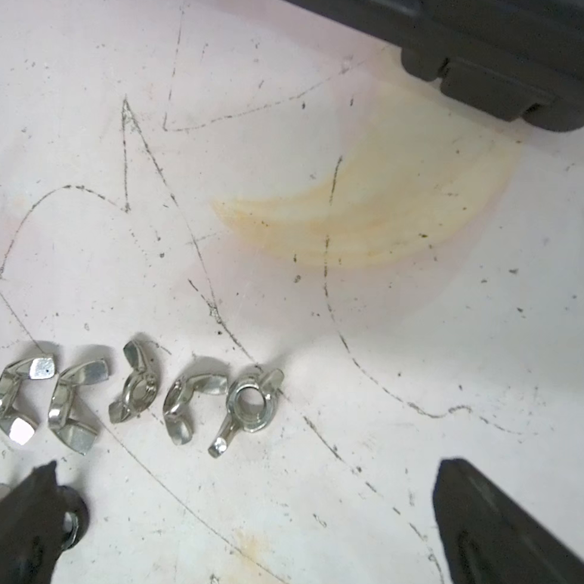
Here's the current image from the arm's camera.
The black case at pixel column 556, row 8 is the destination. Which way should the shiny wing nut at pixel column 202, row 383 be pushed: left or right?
Right
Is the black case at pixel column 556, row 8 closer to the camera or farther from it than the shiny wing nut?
Closer
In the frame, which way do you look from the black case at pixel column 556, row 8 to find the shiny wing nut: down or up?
Down
